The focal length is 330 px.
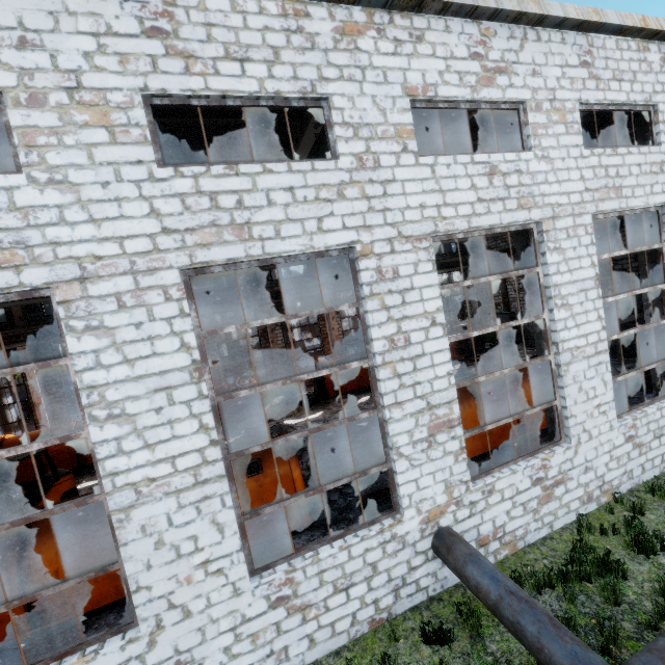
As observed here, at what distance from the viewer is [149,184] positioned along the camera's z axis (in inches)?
190

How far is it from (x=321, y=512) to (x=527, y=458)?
550cm

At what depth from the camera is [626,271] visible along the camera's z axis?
18.2 meters

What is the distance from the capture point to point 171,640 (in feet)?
16.5

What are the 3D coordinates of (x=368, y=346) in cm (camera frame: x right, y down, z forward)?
(66, 26, 615)

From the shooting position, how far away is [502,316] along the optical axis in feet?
85.7

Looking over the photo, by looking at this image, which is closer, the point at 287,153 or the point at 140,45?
the point at 140,45

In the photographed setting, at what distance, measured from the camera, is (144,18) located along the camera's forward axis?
477 centimetres

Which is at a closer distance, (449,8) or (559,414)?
(449,8)

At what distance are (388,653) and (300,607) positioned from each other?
168 centimetres

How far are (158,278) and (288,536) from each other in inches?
279

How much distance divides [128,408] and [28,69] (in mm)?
4680

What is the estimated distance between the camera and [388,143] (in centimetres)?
605

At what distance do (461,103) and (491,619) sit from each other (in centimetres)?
972

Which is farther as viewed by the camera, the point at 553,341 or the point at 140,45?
the point at 553,341

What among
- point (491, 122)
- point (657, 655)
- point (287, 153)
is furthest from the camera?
point (491, 122)

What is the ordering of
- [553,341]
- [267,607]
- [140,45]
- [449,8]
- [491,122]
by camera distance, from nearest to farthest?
1. [140,45]
2. [267,607]
3. [449,8]
4. [553,341]
5. [491,122]

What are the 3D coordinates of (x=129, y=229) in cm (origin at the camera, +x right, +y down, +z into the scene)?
(-290, -148, 475)

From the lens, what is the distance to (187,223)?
197 inches

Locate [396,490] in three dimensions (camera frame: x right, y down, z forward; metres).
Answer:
(1.23, 3.05, 6.39)

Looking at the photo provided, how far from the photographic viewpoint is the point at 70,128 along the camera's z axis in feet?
14.8

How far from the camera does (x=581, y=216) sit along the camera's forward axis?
7680 millimetres

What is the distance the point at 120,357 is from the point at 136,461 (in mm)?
1529
